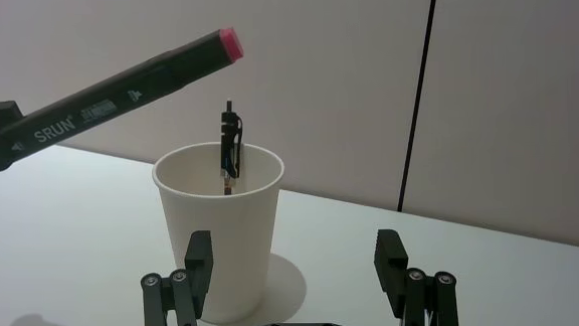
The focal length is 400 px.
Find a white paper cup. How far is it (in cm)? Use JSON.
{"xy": [239, 218], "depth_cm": 24.0}
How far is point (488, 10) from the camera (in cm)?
33.8
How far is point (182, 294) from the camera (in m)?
0.14
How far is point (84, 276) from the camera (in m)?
0.33
